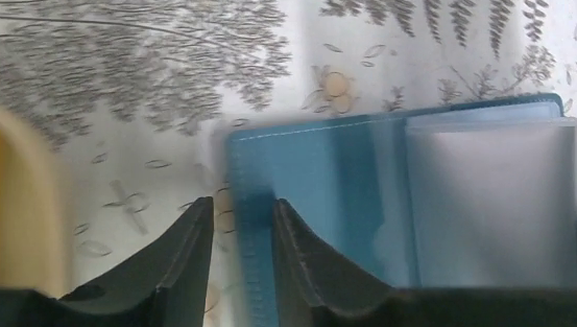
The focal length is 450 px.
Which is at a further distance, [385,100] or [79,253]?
[385,100]

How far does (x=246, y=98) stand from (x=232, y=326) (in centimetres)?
8.3

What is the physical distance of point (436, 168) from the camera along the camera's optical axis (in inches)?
6.68

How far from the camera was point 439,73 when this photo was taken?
191 mm

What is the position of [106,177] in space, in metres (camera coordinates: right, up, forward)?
(-0.062, -0.005, 0.147)

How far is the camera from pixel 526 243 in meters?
0.15

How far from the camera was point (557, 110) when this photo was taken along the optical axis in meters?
0.21

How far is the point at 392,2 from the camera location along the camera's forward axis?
182mm

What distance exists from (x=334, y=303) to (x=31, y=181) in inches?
4.47

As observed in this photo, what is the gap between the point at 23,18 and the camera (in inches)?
5.37

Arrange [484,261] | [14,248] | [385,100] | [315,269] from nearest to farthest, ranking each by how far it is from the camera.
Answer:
[315,269] < [14,248] < [484,261] < [385,100]

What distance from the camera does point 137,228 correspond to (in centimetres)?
15.1

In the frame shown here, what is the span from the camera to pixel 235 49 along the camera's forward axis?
0.16 meters

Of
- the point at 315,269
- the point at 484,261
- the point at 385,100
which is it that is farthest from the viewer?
the point at 385,100

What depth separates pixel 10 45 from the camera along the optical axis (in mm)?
136

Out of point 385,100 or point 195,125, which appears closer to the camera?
point 195,125

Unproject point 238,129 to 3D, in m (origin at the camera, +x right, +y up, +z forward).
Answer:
(-0.019, 0.013, 0.162)

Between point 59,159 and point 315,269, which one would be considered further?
point 59,159

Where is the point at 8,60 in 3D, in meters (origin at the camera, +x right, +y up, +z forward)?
(-0.090, 0.033, 0.135)

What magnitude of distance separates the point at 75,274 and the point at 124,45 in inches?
3.10

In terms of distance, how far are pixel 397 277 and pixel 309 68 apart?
0.292 feet

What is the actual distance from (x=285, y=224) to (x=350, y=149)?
0.210 feet

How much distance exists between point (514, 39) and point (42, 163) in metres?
0.20
